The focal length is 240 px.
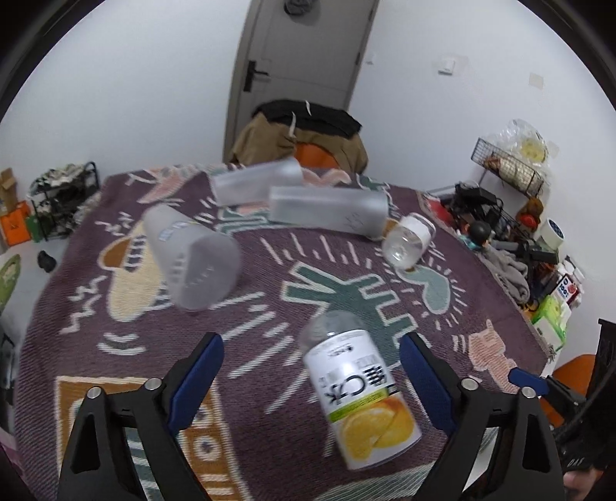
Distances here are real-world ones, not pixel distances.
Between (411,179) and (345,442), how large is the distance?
123.8 cm

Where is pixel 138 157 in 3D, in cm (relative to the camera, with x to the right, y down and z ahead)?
(-119.1, -77.0, 119.5)

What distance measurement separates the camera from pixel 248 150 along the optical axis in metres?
0.898

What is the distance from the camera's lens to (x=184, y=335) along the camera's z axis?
0.661ft

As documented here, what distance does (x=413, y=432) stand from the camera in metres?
0.123

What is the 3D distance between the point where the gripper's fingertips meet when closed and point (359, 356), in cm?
5.8

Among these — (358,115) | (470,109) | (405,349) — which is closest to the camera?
(405,349)

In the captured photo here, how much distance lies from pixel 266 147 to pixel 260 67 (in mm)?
819

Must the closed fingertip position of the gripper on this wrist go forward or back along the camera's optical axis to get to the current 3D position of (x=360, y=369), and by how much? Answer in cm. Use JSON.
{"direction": "forward", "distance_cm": 2.6}

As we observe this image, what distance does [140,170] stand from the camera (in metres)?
0.356

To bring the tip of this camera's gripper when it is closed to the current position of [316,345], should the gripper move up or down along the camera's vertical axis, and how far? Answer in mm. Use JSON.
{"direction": "down", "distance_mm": 27}

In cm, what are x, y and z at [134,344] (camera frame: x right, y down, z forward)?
(-17.1, 7.4, 17.6)

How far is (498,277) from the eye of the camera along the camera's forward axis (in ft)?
1.292

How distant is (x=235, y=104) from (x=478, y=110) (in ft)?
4.604

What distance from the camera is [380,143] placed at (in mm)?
1273

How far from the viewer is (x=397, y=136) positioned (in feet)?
3.690

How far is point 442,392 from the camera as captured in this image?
0.218 feet

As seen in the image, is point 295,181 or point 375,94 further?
point 375,94

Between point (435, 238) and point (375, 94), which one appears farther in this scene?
point (375, 94)

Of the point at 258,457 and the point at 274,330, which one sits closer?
the point at 258,457

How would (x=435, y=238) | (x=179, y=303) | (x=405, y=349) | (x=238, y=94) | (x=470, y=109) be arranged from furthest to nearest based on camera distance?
(x=238, y=94), (x=470, y=109), (x=435, y=238), (x=179, y=303), (x=405, y=349)

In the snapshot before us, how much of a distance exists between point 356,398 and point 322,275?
185 millimetres

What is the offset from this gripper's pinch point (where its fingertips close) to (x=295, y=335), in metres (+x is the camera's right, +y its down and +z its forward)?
(-0.015, 0.033, 0.104)

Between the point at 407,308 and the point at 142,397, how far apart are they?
0.306 metres

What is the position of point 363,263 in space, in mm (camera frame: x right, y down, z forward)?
(80, -6, 348)

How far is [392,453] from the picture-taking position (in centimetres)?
11.3

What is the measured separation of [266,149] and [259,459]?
3.385 feet
